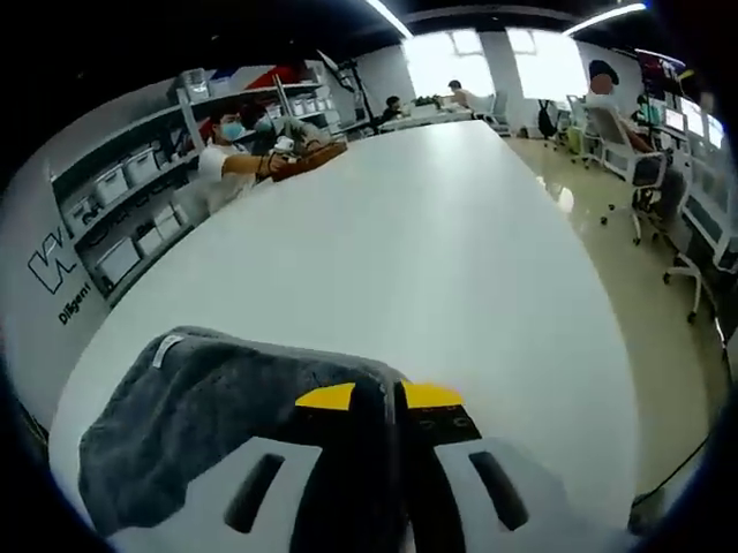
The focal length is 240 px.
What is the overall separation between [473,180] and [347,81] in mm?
1614

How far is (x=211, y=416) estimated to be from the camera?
126mm

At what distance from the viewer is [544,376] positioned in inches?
4.17

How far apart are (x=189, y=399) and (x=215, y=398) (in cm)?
3.1

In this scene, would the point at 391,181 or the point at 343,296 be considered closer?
the point at 343,296

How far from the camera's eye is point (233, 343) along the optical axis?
0.568 ft

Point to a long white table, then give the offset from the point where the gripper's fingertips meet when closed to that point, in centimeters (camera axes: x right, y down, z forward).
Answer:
[461,254], offset (8.2, -7.1, 8.8)

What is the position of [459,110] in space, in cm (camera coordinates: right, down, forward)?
(102.9, -200.8, 231.3)

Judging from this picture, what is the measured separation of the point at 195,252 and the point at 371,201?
0.486 metres

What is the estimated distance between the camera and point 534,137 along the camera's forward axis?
408.8 cm

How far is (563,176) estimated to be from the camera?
229.7cm

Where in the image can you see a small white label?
[160, 354]

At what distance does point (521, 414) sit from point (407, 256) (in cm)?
17.1

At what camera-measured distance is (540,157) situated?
3056 mm

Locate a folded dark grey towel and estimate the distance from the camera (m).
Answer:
[208,404], 0.133 m

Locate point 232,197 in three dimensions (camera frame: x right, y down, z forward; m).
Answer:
(-0.767, -0.429, 1.116)

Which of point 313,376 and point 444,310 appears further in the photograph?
point 444,310

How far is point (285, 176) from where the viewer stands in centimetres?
91.9

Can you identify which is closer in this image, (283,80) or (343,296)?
(343,296)

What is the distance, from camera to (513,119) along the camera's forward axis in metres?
4.067
